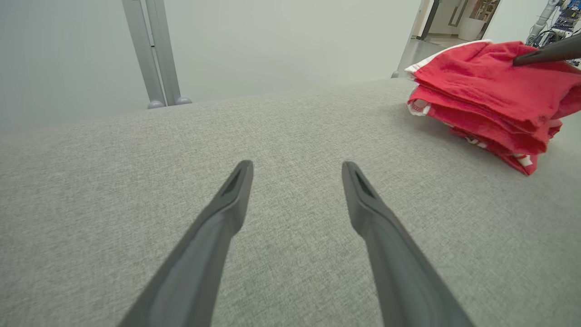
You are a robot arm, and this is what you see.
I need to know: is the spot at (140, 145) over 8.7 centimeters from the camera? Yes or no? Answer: Yes.
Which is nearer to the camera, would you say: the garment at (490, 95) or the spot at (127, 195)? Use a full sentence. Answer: Weighing the garment at (490, 95) against the spot at (127, 195) for camera distance, the nearer is the spot at (127, 195).
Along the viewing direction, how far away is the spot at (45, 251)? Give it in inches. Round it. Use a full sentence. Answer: The range from the camera to the spot at (45, 251) is 5 inches.
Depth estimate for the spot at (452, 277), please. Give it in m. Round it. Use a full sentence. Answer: Looking through the camera, the spot at (452, 277) is about 0.14 meters away.
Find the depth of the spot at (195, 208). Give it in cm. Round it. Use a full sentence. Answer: Measured from the camera, the spot at (195, 208) is 16 centimeters away.
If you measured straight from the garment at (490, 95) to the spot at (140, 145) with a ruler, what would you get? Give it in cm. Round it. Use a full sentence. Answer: The straight-line distance between the garment at (490, 95) and the spot at (140, 145) is 38 centimeters.
